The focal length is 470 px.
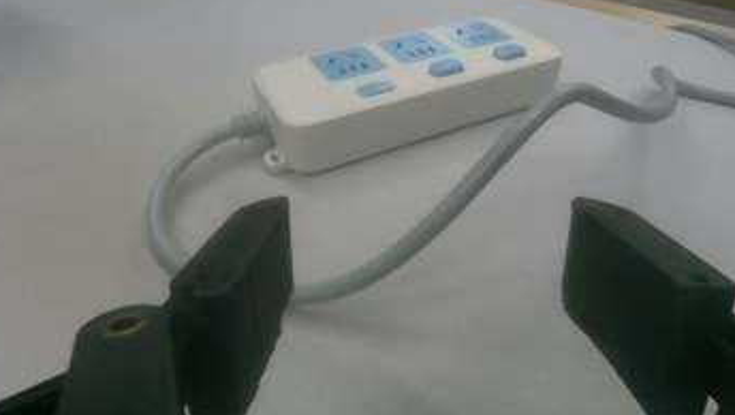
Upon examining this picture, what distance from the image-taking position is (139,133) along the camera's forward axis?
0.260 m

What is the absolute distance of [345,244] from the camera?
196 mm

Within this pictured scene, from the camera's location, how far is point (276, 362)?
159 millimetres

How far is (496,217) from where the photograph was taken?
0.677ft

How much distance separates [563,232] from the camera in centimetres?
19.9

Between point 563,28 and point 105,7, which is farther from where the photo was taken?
point 105,7

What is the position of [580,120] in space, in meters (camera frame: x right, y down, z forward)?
(0.122, -0.050, 0.260)

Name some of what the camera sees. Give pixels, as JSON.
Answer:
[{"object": "cable", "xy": [439, 210]}]

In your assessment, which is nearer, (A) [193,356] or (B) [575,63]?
(A) [193,356]

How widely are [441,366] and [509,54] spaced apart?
0.175 meters

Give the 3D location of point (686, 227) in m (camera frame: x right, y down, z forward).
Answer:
(0.141, 0.009, 0.198)

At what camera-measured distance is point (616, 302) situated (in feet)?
0.262

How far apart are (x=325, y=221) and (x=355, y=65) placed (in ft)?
0.309

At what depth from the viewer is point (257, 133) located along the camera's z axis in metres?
0.235

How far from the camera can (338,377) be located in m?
0.154

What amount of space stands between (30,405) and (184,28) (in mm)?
359

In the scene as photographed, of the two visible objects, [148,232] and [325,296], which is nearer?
[325,296]

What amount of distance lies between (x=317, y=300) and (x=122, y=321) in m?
0.099
